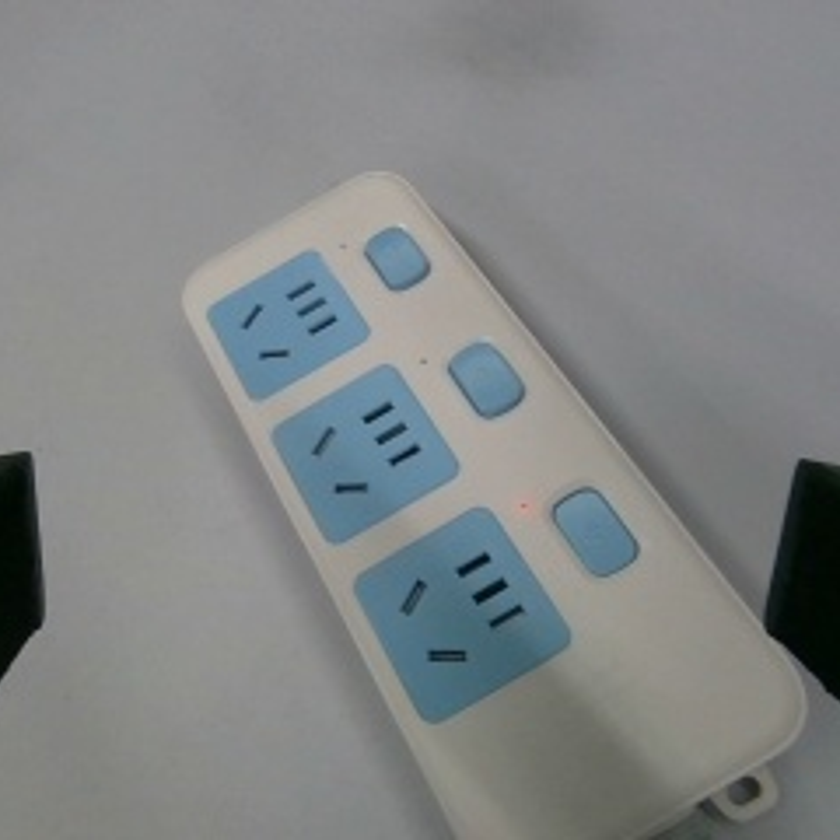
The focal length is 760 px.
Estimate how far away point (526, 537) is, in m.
0.16
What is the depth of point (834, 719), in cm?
15.7
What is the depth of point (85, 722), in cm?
19.5
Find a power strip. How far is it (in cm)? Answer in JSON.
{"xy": [586, 677], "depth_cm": 14.6}
